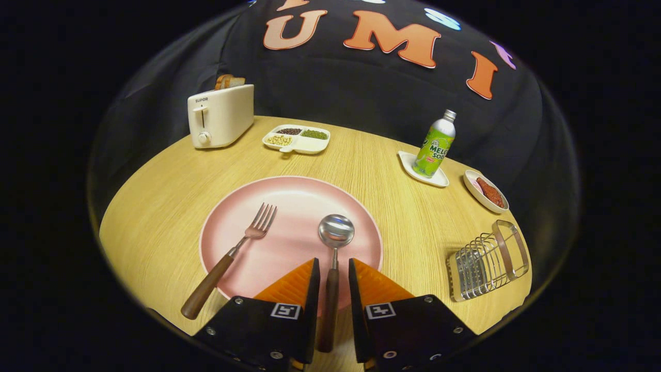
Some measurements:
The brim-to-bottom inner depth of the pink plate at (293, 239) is 2.3 centimetres.
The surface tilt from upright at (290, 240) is 89 degrees.
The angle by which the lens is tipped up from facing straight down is 50 degrees.
